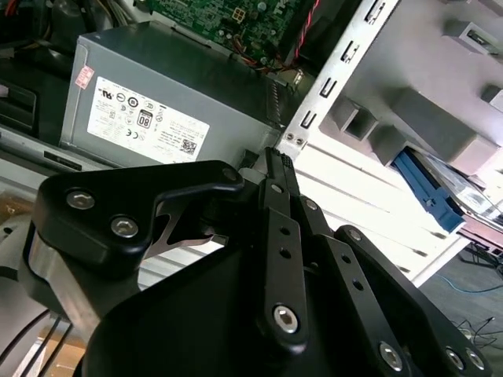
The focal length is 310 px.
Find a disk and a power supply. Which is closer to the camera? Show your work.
Disk: pixel (430, 187), depth: about 28.4 cm
Power supply: pixel (156, 109), depth: about 20.7 cm
Depths: 20.7 < 28.4
Answer: power supply
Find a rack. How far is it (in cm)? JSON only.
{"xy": [417, 106], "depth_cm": 31.3}
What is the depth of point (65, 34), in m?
0.321
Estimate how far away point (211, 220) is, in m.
0.110
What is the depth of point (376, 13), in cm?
16.0
